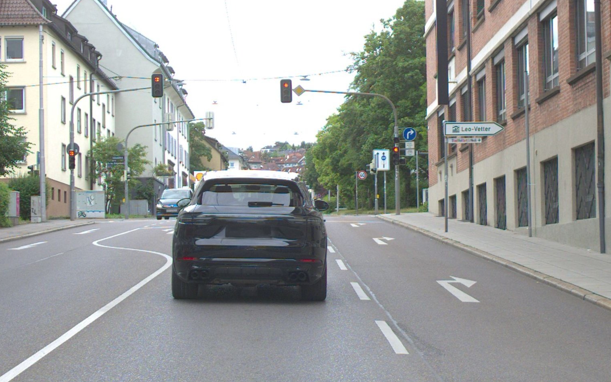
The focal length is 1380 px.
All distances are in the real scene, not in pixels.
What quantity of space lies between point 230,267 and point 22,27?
6554 centimetres

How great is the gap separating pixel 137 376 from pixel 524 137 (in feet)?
95.6

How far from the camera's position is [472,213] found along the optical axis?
5024 centimetres

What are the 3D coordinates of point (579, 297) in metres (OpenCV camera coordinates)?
(3.96, 1.53, 20.00)

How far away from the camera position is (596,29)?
30709 mm

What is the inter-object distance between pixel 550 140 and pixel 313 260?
62.7 feet

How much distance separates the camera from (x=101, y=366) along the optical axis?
11.5 meters

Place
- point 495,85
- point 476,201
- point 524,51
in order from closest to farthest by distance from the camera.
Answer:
point 524,51 → point 495,85 → point 476,201

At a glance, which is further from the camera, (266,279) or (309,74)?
(309,74)

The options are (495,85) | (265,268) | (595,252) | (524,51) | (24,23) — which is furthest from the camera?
(24,23)

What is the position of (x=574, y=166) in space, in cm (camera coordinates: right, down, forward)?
(615, -55, 3171)

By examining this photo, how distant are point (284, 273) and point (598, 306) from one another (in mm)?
4663

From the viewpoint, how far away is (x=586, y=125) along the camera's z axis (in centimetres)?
3021

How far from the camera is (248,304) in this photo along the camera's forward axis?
688 inches

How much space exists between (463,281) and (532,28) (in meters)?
16.0

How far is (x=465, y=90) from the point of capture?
52.3 m

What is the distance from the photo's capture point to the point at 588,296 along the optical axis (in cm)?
1970

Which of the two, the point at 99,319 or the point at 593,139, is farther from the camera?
the point at 593,139

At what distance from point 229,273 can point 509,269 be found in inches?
415

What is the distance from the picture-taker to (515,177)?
4044 centimetres

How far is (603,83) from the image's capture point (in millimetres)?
28867

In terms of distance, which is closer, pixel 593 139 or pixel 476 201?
pixel 593 139

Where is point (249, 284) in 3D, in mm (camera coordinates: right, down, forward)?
(-684, 1128, 16750)
